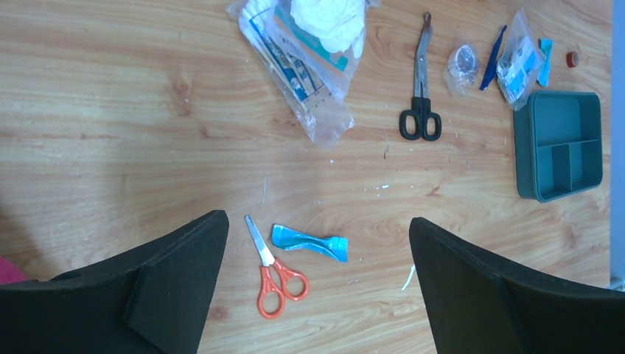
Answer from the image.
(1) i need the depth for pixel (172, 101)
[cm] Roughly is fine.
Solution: Looks like 23 cm.
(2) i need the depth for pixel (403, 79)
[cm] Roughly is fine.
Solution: Looks like 34 cm.
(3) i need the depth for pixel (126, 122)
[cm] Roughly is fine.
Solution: Looks like 22 cm.
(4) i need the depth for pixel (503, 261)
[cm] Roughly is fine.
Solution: Looks like 9 cm.
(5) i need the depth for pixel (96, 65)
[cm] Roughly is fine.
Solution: Looks like 21 cm.
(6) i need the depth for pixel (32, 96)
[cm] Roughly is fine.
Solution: Looks like 19 cm.
